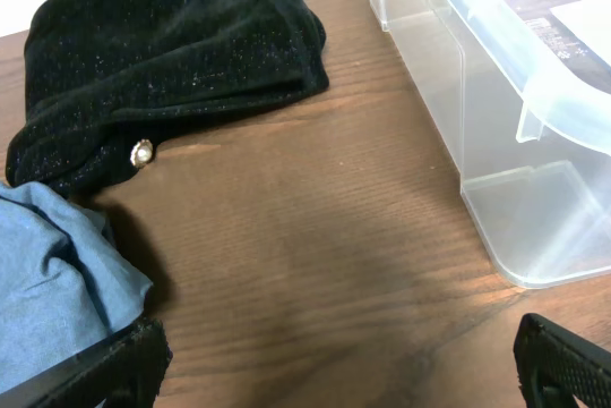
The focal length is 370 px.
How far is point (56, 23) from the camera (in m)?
0.34
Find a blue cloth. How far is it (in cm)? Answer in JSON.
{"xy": [56, 290], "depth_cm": 17.3}
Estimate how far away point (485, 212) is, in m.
0.20
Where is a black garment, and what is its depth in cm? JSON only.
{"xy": [149, 68], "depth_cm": 26.9}
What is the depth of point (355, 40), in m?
0.36
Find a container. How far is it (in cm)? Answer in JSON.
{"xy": [551, 113], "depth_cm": 10.7}
